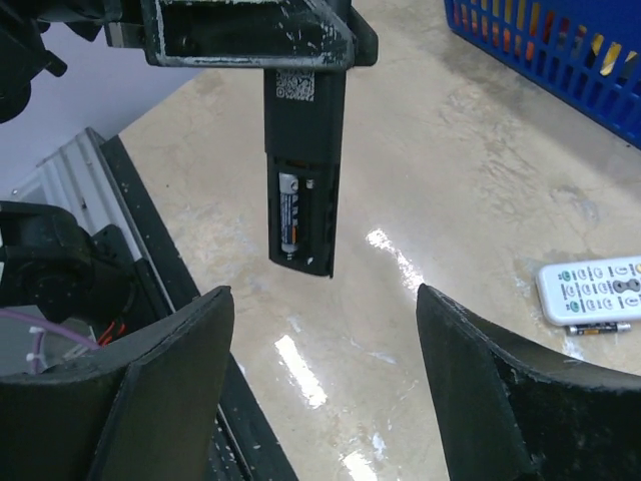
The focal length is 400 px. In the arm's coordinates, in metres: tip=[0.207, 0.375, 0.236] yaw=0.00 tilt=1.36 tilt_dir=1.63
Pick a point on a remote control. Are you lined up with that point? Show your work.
Remote control: at (326, 180)
Where the gripper would land if lowered vertically: (395, 379)
Offset right in the image: about -0.002 m
Offset up in the image: about 0.058 m
Image right, in the arm's axes = (cos(yaw), sin(yaw)) = (cos(0.00), sin(0.00)) = (1.000, 0.000)
Image up, in the arm's axes = (-sin(yaw), cos(yaw)) = (0.000, 1.000)
Move = offset right * image right + offset up * image up = -0.002 * (1.000, 0.000) + 0.058 * (0.000, 1.000) = (-0.002, 0.058) m
Goal = tip + move = (0.207, 0.375) + (-0.002, 0.058) = (0.205, 0.433) m
Distance to move = sqrt((-0.002)^2 + 0.058^2) = 0.058 m
Lined up (within 0.02 m)? 0.058 >= 0.02, so no
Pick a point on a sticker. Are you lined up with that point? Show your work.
Sticker: at (293, 85)
Where the gripper would land if lowered vertically: (395, 379)
Offset right in the image: about -0.007 m
Offset up in the image: about 0.085 m
Image right, in the arm's axes = (cos(yaw), sin(yaw)) = (cos(0.00), sin(0.00)) = (1.000, 0.000)
Image up, in the arm's axes = (-sin(yaw), cos(yaw)) = (0.000, 1.000)
Move = offset right * image right + offset up * image up = -0.007 * (1.000, 0.000) + 0.085 * (0.000, 1.000) = (-0.007, 0.085) m
Goal = tip + move = (0.207, 0.375) + (-0.007, 0.085) = (0.200, 0.460) m
Distance to move = sqrt((-0.007)^2 + 0.085^2) = 0.085 m
Lined up (within 0.02 m)? 0.085 >= 0.02, so no
